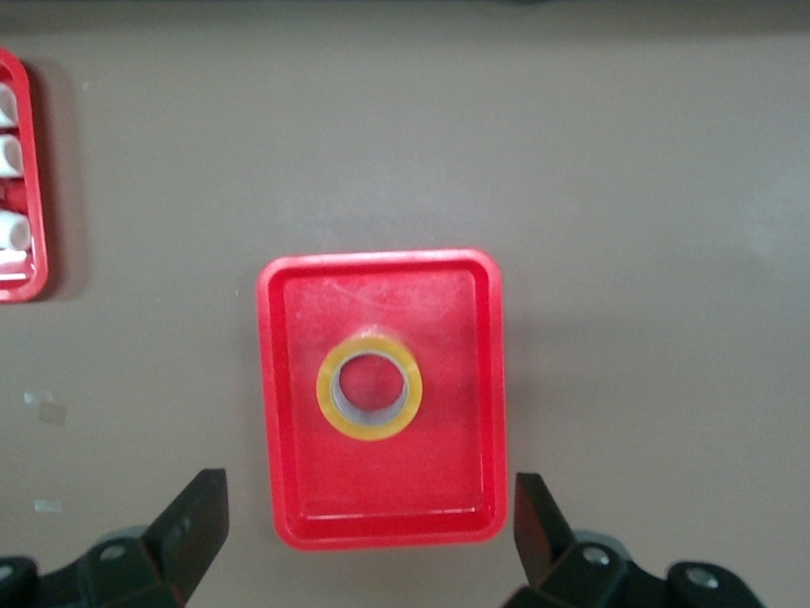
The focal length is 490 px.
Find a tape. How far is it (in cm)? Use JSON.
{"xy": [367, 424], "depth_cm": 52.5}
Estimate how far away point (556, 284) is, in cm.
56.2
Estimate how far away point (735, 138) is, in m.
0.550
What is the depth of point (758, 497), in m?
0.583
